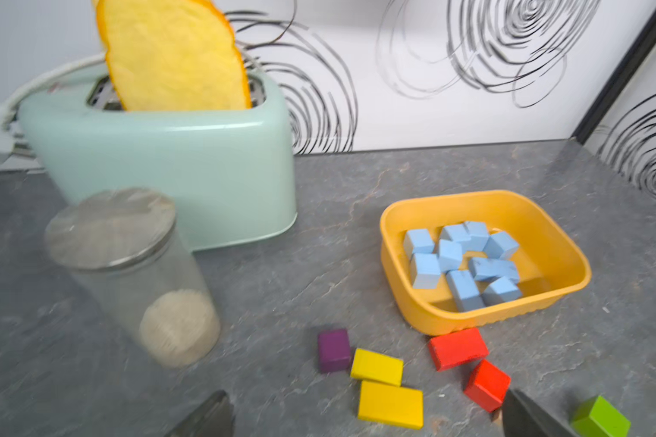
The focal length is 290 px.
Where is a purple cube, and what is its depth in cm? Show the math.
Position in the image: (332, 340)
Opposite edges: (318, 353), (350, 348)
Size in pixels = sqrt((350 - 318)^2 + (353 - 348)^2) = 32 px
True size ≈ 3.1 cm
Depth = focal length * true size / size in pixels = 290 * 3.1 / 32 = 28.1 cm
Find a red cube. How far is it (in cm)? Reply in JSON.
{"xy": [487, 385], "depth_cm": 27.7}
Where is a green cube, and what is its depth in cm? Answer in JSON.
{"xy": [599, 422], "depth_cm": 26.8}
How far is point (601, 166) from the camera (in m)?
0.660
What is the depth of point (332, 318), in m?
0.331
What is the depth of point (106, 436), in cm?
23.6
